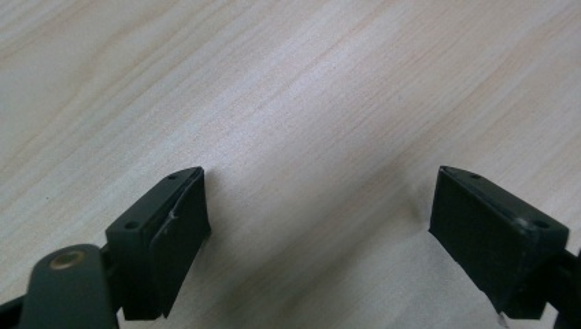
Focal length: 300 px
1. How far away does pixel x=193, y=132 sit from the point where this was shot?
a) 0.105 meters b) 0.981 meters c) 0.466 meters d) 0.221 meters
a
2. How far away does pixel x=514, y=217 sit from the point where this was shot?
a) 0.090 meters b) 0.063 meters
b
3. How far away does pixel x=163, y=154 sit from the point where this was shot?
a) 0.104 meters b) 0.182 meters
a
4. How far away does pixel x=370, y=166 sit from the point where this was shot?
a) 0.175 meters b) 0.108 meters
b
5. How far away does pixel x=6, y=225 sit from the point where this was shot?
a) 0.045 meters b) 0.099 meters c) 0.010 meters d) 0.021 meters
b
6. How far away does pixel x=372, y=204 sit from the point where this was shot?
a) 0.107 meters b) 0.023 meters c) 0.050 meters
a
